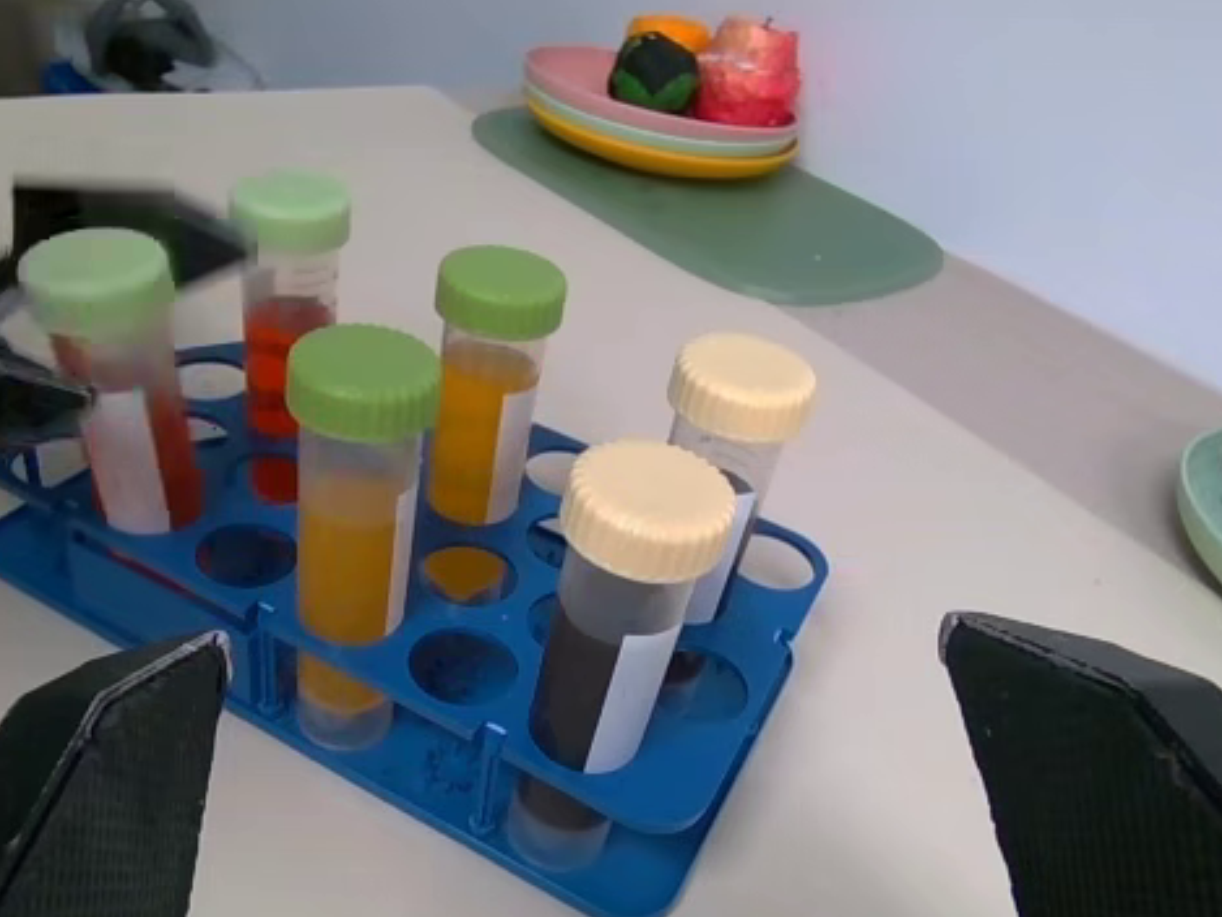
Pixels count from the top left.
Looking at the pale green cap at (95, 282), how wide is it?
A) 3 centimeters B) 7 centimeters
A)
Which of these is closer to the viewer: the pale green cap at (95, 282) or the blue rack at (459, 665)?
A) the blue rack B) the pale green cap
B)
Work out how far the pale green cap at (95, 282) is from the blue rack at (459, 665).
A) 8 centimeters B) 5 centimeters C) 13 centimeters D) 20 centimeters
C)
